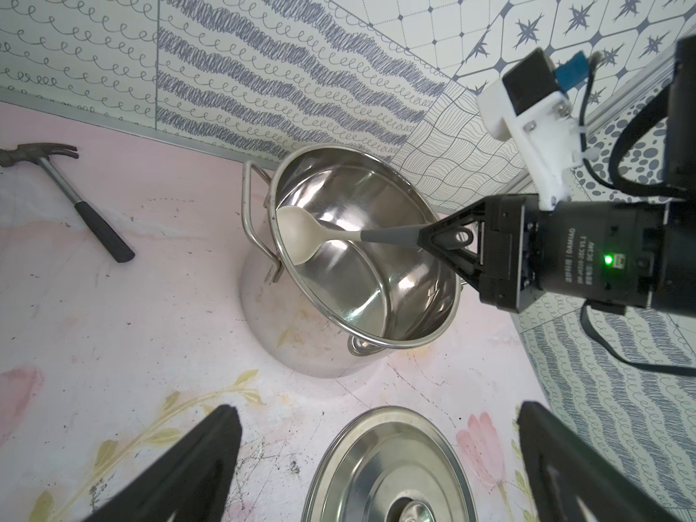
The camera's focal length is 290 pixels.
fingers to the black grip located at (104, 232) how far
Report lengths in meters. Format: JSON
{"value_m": 0.401}
